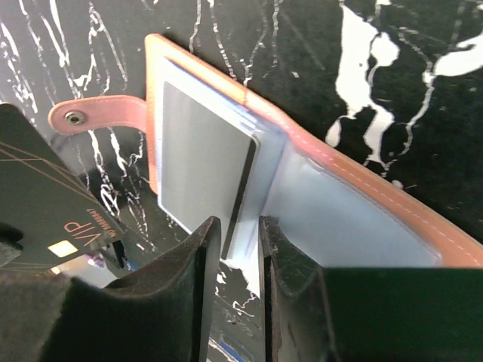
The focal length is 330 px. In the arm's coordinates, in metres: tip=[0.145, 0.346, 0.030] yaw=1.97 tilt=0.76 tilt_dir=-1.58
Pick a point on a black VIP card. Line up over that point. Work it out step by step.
Black VIP card: at (10, 194)
Where the gripper would land: (242, 218)
Offset right in the image ≈ -0.051 m
Offset up in the image ≈ 0.028 m
Image right, in the arm's axes = (cos(yaw), sin(yaw)) = (cos(1.97), sin(1.97)) = (-0.389, 0.921)
Image up, in the arm's axes = (-sin(yaw), cos(yaw)) = (-0.921, -0.389)
Move = offset right × image right + offset up × image up = -0.051 × (-0.389, 0.921) + 0.028 × (-0.921, -0.389) = (-0.006, -0.058) m
Goal = tip + move = (0.145, 0.346) + (-0.006, -0.058) = (0.139, 0.288) m
Length of the move = √((-0.006)² + (-0.058)²) = 0.058 m
Already lined up (within 0.02 m)? 0.058 ≥ 0.02, so no
